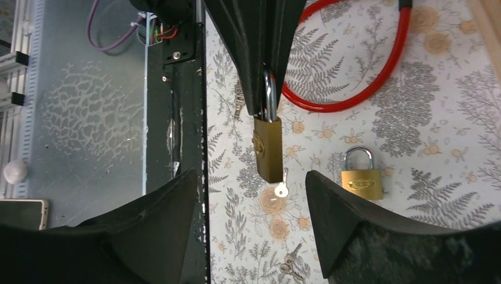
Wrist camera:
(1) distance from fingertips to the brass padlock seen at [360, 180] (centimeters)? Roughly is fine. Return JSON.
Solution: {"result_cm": 23}
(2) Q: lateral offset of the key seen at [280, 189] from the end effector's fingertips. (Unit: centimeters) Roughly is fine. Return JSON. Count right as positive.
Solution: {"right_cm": 4}
